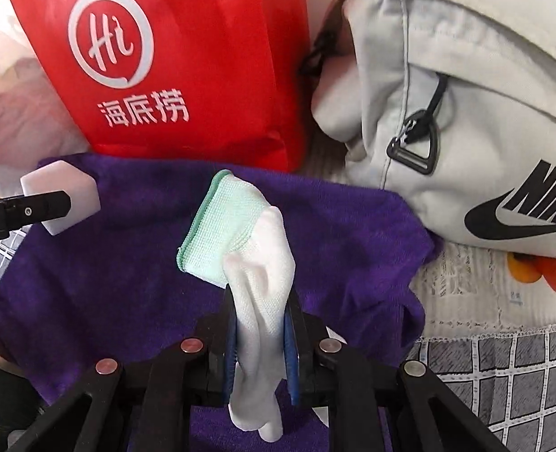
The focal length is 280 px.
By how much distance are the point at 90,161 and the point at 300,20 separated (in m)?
0.25

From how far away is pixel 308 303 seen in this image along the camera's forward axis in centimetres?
17.3

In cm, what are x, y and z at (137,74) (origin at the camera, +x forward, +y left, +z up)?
(15.7, 9.8, 10.8)

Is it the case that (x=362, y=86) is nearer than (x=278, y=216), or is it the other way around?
(x=278, y=216)

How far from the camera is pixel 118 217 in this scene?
0.23 m

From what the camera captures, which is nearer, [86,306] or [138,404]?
[138,404]

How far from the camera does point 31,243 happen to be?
196 mm

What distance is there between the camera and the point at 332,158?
251 millimetres

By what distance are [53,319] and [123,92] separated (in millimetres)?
195

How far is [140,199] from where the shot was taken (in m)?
0.23

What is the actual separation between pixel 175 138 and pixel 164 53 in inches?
2.94

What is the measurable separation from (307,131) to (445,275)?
16.8 centimetres

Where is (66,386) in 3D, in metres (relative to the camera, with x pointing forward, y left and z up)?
(0.117, 0.134, -0.105)

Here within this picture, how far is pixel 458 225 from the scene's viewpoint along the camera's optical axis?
168 millimetres

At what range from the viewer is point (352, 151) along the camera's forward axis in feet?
0.68

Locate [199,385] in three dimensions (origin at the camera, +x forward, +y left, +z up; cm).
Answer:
(6.3, 2.0, -4.2)

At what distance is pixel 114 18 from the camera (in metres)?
0.12

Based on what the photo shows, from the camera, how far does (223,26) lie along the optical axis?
0.411 feet

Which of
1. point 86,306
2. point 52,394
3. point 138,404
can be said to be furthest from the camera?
point 86,306

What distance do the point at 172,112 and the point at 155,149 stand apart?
0.05 metres

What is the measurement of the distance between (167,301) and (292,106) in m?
0.17

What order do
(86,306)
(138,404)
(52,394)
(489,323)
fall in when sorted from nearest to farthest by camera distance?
(138,404) < (52,394) < (489,323) < (86,306)

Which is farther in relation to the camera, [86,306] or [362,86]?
[86,306]
